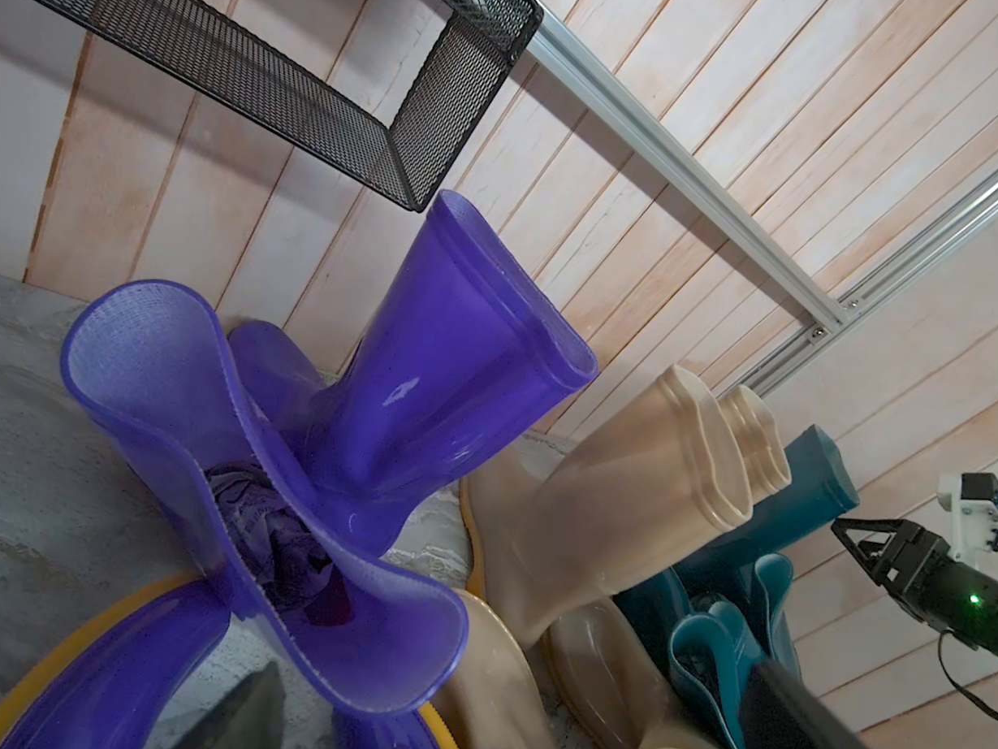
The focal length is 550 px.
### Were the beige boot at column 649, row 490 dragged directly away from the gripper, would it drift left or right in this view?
right

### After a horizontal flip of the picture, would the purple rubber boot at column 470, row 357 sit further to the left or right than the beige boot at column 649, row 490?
right

